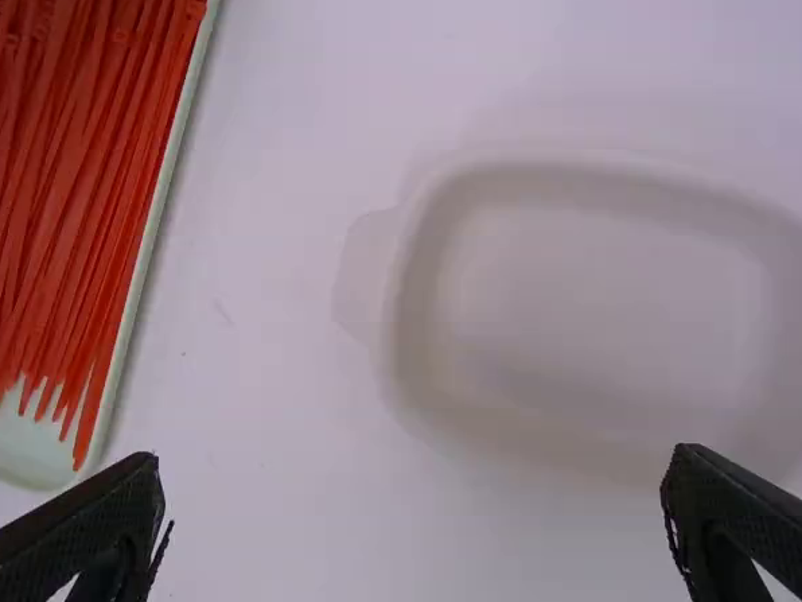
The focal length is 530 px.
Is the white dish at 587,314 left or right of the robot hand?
Right, no doubt.
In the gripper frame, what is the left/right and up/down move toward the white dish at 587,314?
Go 85 mm to the right and 55 mm down.
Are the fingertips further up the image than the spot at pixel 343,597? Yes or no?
Yes.
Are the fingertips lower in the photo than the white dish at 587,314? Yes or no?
Yes.
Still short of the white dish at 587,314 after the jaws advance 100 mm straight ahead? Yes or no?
Yes
